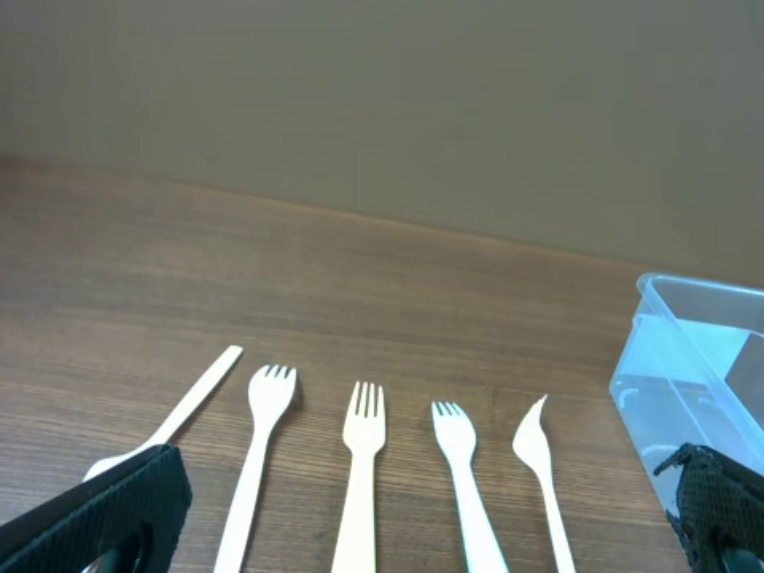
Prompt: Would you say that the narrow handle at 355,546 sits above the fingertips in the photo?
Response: No.

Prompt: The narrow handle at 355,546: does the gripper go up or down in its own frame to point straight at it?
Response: In the tool frame, pointing straight at the narrow handle at 355,546 requires the gripper to move down.

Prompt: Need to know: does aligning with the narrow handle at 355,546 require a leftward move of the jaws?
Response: Yes.

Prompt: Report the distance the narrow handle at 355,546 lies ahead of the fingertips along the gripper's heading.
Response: Moving straight along its axis, the tool tip reaches the level of the narrow handle at 355,546 after 10.4 cm.

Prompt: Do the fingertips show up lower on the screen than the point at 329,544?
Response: No.

